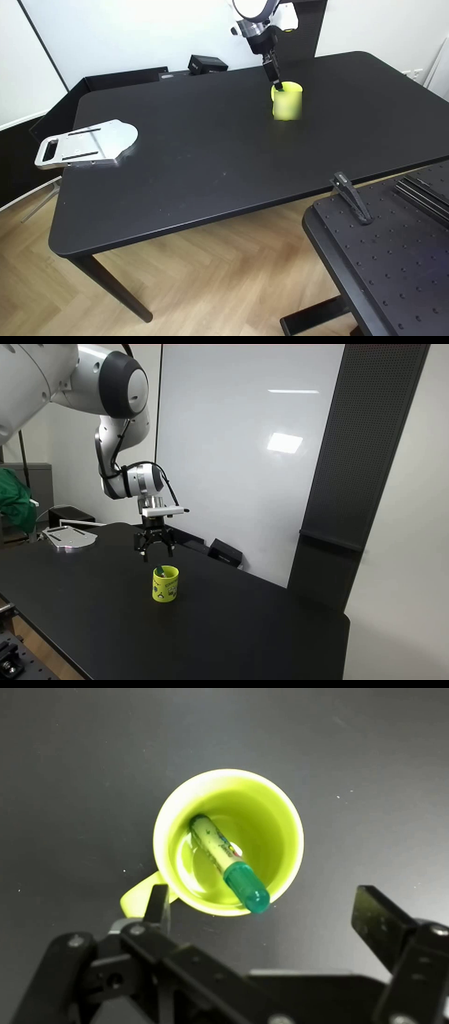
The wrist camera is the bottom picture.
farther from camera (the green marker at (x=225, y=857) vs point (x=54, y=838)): Point (x=54, y=838)
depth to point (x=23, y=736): 11.5 in
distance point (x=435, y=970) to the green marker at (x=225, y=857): 5.3 in
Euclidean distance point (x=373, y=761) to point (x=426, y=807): 2.4 in
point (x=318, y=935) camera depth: 11.4 in
